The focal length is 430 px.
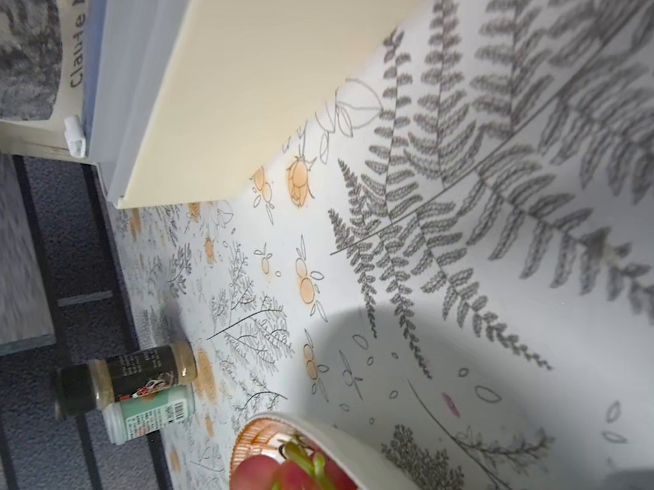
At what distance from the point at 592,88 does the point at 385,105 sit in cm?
6.3

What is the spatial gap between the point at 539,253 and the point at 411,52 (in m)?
0.064

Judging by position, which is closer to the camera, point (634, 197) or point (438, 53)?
point (634, 197)

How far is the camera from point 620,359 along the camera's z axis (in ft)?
0.267

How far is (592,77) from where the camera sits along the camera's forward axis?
0.271 feet

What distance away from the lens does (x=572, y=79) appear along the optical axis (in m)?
0.086

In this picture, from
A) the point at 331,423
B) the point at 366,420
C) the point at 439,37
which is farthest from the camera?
the point at 331,423

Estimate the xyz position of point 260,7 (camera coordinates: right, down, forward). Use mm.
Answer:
(-14, -48, 102)

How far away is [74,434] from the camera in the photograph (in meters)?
0.669

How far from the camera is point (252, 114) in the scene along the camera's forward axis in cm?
15.3

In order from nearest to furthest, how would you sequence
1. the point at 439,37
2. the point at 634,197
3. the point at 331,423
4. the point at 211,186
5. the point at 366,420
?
the point at 634,197 → the point at 439,37 → the point at 366,420 → the point at 331,423 → the point at 211,186

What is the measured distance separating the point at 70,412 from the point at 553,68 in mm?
396

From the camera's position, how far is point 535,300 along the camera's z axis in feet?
0.320

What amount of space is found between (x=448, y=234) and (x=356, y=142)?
0.160 ft

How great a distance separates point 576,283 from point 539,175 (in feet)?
0.079

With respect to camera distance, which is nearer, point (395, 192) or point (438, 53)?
point (438, 53)

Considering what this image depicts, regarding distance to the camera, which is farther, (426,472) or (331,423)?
(331,423)

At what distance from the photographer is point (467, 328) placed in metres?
0.116

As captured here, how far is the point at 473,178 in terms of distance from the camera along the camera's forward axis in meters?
0.109

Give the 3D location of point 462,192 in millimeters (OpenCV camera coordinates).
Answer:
(37, -13, 113)

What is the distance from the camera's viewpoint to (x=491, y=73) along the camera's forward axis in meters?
0.102

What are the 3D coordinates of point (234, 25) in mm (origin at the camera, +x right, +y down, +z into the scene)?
(-20, -46, 106)
